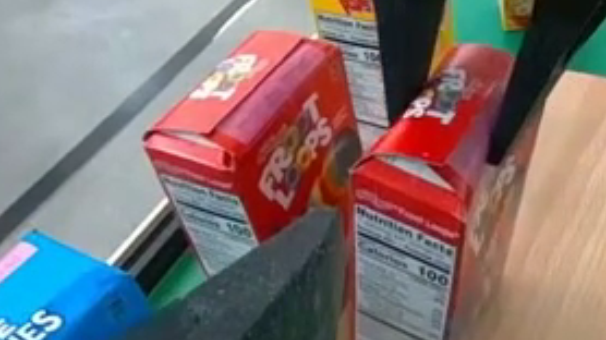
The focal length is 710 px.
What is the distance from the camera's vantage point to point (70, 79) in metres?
2.264

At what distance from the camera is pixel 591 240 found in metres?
0.331

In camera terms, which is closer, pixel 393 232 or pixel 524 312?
pixel 393 232

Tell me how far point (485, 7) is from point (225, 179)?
390 mm

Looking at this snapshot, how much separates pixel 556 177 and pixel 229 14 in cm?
210.4

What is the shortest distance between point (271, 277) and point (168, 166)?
179 mm

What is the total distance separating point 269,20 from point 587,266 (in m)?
2.058

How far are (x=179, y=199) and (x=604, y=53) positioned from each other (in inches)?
14.33

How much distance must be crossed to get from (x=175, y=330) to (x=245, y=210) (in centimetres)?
18.2

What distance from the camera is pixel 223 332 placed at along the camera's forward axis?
0.233ft

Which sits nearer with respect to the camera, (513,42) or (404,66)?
(404,66)

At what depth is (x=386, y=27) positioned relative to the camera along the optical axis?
22.2 centimetres

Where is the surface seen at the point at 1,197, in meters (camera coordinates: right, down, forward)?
(-0.741, 0.062, 1.933)

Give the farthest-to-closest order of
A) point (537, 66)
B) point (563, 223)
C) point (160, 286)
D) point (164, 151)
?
point (160, 286)
point (563, 223)
point (164, 151)
point (537, 66)

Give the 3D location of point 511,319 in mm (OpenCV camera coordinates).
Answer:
(94, 67, 312)

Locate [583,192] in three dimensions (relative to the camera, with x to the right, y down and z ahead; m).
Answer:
(0.146, 0.013, 0.353)

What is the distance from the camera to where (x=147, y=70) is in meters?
2.216

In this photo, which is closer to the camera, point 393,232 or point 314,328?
point 314,328

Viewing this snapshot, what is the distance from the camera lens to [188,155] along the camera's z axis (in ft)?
0.815

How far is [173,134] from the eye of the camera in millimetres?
254

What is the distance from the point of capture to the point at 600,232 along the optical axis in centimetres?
33.4

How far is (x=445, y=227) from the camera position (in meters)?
0.208

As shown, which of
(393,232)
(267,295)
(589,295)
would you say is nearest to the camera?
(267,295)
